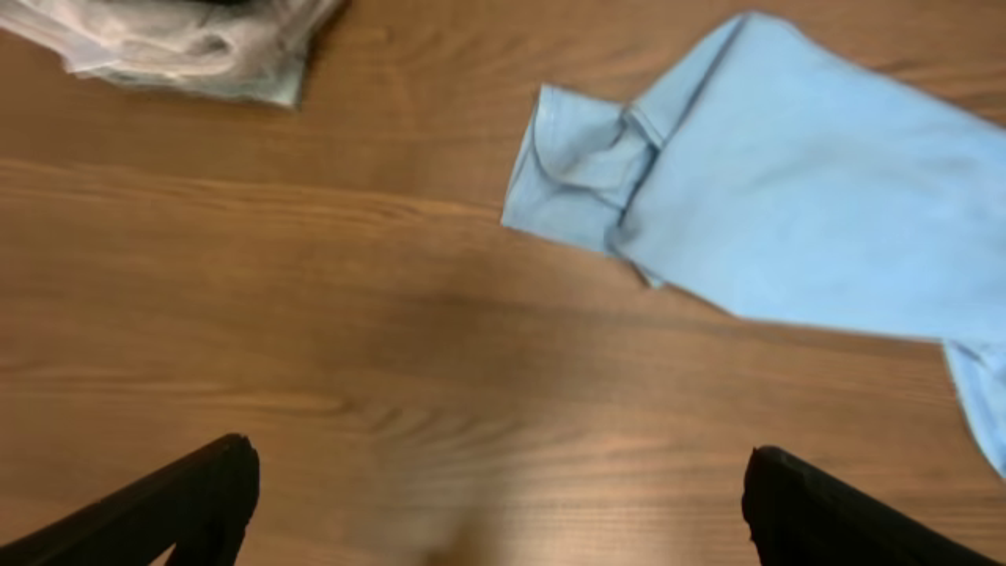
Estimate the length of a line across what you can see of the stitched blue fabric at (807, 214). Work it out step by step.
True size ≈ 18.3 cm
Opposite edges: (755, 319), (877, 76)
Size in pixels = √((877 − 755)² + (319 − 76)²) = 272 px
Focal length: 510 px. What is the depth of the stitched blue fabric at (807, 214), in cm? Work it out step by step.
Distance from the camera = focal length × true size ÷ size in pixels = 510 × 18.3 ÷ 272 = 34.3 cm
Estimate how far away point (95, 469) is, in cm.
42.1
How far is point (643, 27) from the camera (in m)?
0.357
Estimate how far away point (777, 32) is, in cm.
33.0
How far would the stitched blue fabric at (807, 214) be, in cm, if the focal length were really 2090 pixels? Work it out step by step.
Distance from the camera = focal length × true size ÷ size in pixels = 2090 × 18.3 ÷ 272 = 140.6 cm
